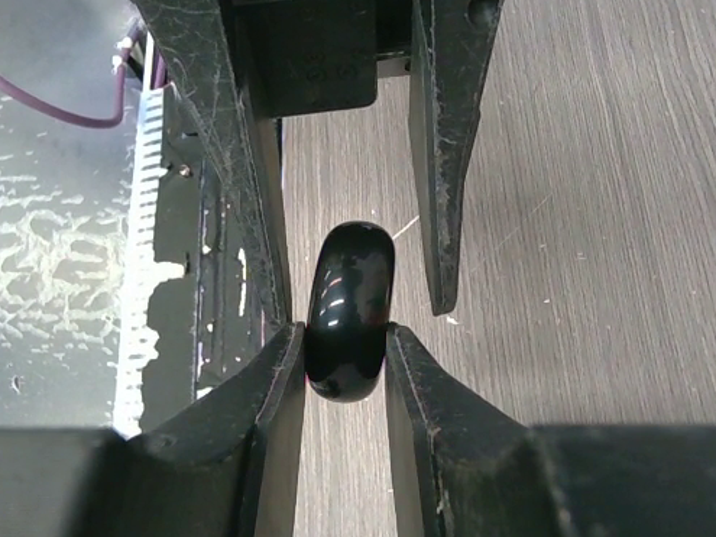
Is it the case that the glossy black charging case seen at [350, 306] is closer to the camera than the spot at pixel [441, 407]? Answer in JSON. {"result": false}
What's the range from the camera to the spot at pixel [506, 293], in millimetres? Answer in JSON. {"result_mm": 345}
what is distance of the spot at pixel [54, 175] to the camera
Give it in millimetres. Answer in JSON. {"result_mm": 487}
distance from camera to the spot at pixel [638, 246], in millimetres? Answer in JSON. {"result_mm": 330}
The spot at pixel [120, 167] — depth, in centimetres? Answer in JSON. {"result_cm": 46.7}
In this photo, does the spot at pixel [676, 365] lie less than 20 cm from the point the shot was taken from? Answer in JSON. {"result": false}
